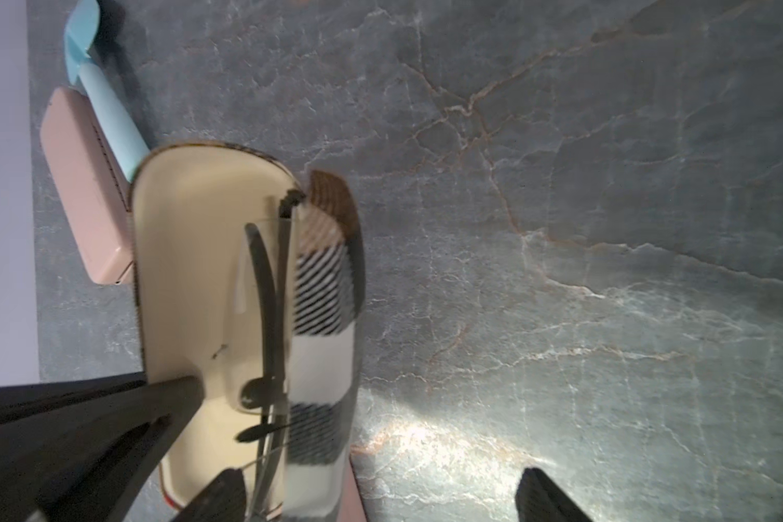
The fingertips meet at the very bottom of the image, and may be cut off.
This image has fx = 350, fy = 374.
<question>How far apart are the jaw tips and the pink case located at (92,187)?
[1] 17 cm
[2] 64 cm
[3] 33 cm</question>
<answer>[3]</answer>
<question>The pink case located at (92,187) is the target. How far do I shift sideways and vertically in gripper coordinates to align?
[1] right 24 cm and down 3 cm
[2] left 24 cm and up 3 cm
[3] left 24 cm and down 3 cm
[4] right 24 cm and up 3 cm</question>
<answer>[2]</answer>
